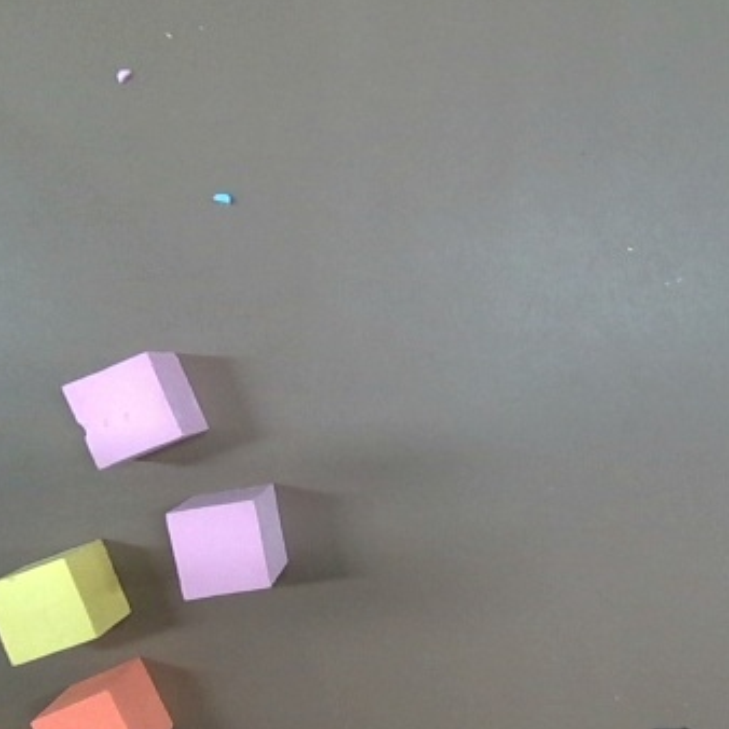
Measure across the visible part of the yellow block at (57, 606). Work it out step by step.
True size ≈ 6.1 cm
Opposite edges: (39, 561), (73, 645)
Size in pixels = √((73 − 39)² + (645 − 561)²) = 91 px
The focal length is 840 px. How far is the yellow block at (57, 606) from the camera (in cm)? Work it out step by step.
Distance from the camera = focal length × true size / size in pixels = 840 × 6.1 / 91 = 56.3 cm
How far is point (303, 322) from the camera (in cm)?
59.3
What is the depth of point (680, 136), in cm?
57.6
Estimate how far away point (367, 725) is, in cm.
62.3
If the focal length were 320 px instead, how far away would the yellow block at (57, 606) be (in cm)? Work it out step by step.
Distance from the camera = focal length × true size / size in pixels = 320 × 6.1 / 91 = 21.5 cm
